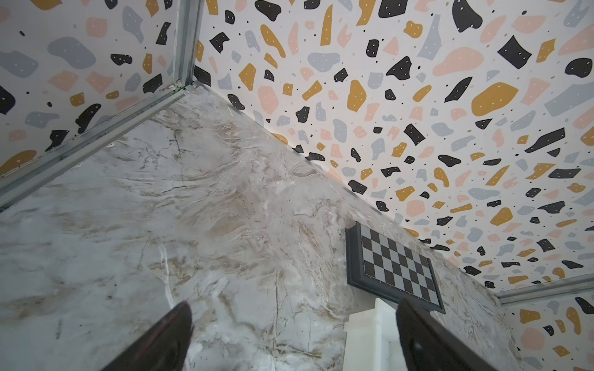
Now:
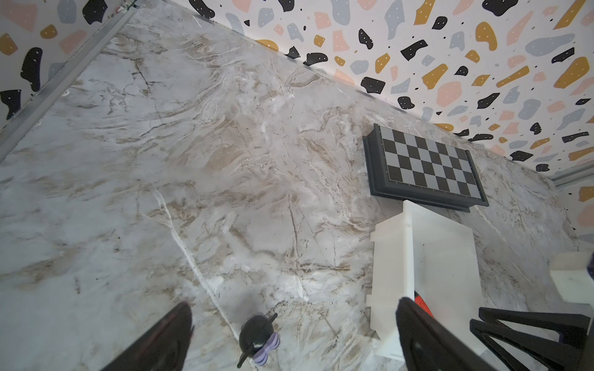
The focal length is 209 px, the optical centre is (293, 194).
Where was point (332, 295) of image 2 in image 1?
out of view
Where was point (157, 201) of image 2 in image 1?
[160, 254]
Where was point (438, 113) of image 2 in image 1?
[407, 220]
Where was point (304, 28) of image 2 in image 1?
[311, 135]
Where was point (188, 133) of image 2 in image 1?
[202, 197]
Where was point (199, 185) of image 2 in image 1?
[201, 246]
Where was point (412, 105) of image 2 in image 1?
[387, 209]
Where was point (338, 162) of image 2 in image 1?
[323, 248]
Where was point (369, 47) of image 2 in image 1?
[358, 161]
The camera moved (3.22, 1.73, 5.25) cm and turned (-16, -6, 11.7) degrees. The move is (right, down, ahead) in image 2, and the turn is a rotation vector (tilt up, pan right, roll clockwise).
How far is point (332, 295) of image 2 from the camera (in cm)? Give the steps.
In image 1: out of view, so can't triangulate
Estimated depth ~ 28.9 cm
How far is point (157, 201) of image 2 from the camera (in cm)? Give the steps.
In image 1: (160, 254)
Lens distortion: small
With the camera's turn undone = (160, 254) rotated by (16, 6, -11.7) degrees = (202, 214)
Parallax in x = 202 - 157 = 45 px
Pixels from centre = 202 - 293 = -91 px
Depth = (focal length * move right - pixels from centre * move ahead) / parallax = (209 * 3.22 - (-91) * 5.25) / 45 = (672.98 - (-477.75)) / 45 = 1150.73 / 45 = 25.6 cm
